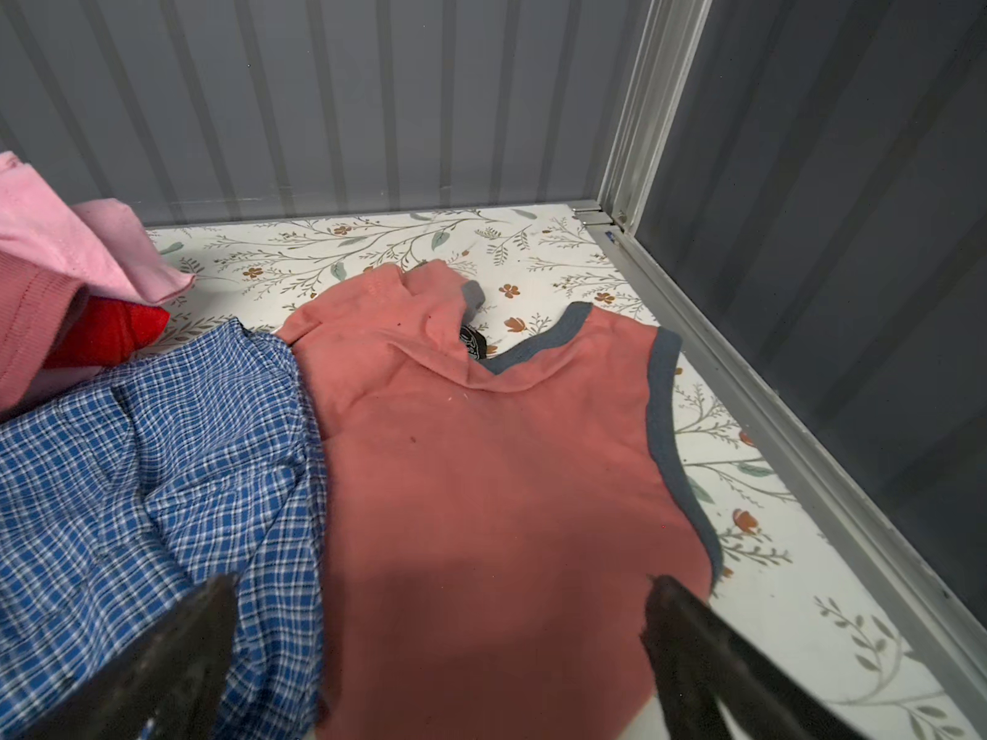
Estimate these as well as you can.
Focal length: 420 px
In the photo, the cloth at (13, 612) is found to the left of the gripper.
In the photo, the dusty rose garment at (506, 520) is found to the right of the gripper.
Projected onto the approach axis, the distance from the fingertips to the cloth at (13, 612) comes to 4 centimetres.
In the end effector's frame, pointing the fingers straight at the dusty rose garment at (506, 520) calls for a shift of 3 centimetres to the right and 5 centimetres down.
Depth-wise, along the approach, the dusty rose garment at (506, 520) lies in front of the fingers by 7 centimetres.
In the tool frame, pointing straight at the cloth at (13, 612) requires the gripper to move down.
